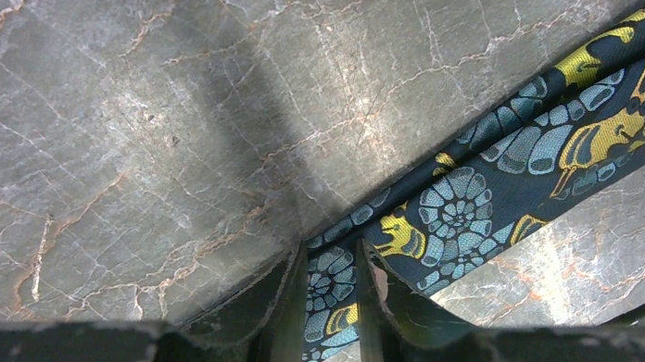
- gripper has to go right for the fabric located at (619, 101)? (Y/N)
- Y.
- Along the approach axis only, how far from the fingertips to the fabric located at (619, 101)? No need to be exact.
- About 4 centimeters.
